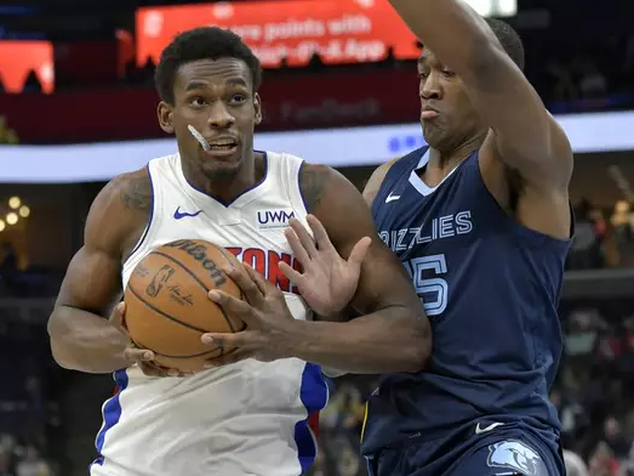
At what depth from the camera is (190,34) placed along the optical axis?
12.4 feet

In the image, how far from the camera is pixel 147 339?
3.26 meters

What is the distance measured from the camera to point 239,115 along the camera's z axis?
365cm

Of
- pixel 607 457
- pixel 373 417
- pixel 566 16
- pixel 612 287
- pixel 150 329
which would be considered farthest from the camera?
pixel 566 16

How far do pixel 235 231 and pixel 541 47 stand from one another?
17.1 m

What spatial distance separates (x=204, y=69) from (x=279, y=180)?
44cm

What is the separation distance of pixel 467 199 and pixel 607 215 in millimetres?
16072

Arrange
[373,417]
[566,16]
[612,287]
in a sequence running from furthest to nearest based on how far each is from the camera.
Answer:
[566,16] → [612,287] → [373,417]

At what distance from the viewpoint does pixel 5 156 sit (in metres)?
18.2

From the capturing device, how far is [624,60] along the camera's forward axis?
18385 millimetres

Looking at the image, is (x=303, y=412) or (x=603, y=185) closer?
(x=303, y=412)

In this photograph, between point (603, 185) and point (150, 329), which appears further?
point (603, 185)

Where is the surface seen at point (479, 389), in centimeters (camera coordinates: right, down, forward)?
(50, 46, 369)

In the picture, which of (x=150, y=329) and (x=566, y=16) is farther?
(x=566, y=16)

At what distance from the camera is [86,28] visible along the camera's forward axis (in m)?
22.8

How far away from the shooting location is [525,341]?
3.73 metres

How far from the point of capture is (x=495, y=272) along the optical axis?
3.72 m

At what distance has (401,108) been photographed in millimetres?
17144

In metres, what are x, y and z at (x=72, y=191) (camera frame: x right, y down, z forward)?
(-4.25, -0.81, 21.08)

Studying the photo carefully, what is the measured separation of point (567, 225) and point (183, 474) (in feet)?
4.59

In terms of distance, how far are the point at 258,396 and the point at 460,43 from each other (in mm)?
1254

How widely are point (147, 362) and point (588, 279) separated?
14.5 meters

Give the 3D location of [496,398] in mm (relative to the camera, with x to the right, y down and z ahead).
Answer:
(545, 488, 3672)
